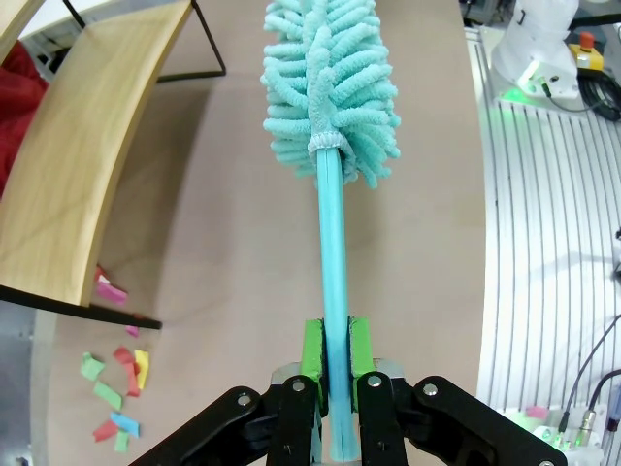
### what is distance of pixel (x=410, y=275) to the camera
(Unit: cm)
40.5 cm

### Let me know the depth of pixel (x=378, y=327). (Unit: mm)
392 mm

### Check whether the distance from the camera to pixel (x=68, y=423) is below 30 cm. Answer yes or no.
no

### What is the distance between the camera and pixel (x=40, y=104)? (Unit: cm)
35.2 cm

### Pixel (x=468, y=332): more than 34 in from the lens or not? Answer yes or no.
no

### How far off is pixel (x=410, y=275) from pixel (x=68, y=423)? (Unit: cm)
54.1 cm

